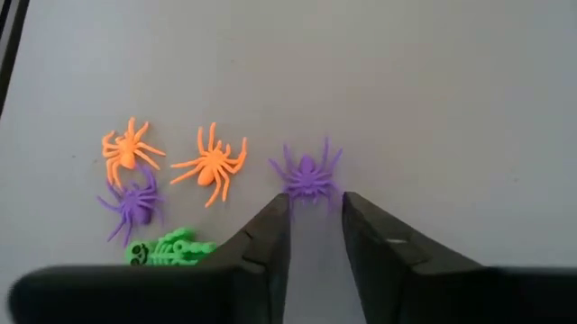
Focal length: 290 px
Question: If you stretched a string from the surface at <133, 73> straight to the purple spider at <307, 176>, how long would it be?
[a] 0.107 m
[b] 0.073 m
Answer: a

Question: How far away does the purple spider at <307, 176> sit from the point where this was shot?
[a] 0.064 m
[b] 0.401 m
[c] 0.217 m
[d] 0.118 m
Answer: d

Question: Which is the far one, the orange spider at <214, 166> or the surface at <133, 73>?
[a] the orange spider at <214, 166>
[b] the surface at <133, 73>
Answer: b

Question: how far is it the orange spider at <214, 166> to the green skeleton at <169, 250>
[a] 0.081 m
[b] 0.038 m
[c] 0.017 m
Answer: b

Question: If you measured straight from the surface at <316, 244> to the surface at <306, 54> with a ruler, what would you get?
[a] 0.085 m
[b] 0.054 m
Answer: a

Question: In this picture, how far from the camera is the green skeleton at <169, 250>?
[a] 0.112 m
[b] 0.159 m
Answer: a

